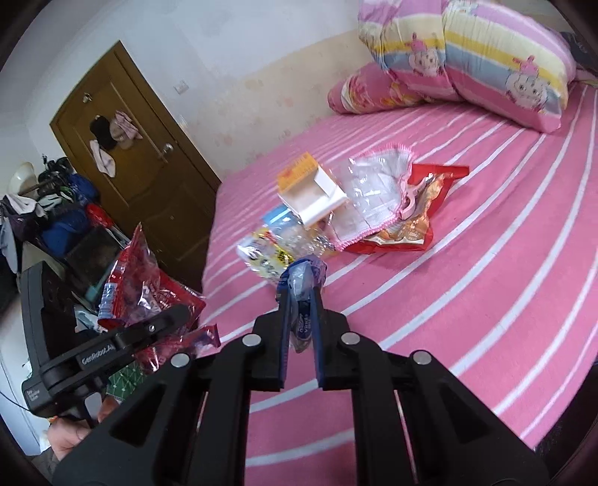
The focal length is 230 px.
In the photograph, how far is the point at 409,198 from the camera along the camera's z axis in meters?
0.286

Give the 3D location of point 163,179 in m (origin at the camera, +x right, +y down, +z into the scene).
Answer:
(-0.969, -0.437, 1.393)

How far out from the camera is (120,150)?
1175 mm

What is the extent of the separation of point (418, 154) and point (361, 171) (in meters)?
0.218

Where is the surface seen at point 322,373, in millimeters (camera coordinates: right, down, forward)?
(7, 42, 64)

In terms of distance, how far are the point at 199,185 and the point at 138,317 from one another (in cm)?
154.7

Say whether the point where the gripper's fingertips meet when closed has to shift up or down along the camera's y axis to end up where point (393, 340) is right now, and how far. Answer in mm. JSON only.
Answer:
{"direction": "down", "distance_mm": 58}

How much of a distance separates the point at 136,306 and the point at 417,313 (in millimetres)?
252

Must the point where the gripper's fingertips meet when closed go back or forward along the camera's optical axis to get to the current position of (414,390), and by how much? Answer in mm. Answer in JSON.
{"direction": "back", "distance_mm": 76}

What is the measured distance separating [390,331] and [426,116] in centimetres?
62.8

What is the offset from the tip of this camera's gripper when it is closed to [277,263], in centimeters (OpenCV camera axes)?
(-2.9, -0.8, 16.0)

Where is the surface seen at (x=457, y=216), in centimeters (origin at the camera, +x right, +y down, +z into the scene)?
(21.0, -3.2, 25.6)

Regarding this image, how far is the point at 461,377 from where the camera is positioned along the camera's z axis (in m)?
0.130

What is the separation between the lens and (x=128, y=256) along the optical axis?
0.477 feet

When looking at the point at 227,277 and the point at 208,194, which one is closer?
the point at 227,277

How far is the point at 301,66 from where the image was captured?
131.0cm

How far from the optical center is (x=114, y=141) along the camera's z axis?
1.123 metres

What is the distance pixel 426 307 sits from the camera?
19.7cm

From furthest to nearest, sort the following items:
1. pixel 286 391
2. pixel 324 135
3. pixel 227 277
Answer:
pixel 324 135 > pixel 227 277 > pixel 286 391

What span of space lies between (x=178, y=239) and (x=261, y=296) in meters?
1.560

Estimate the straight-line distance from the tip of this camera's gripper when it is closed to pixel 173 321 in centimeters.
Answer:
10.1

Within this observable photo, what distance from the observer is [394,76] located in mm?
528

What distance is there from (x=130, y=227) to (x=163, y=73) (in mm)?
1192

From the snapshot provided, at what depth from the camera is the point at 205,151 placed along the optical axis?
1.440m

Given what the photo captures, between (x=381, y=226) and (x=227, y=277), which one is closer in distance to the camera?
(x=381, y=226)

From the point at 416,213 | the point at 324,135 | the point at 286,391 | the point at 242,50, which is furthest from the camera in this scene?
the point at 242,50
